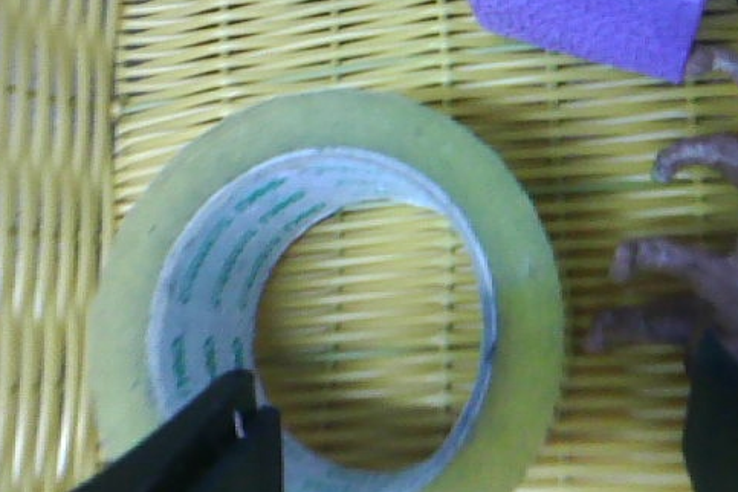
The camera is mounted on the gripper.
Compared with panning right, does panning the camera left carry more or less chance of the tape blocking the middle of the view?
More.

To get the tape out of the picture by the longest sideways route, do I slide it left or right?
Right.

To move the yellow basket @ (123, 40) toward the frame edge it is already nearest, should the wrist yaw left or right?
Right.

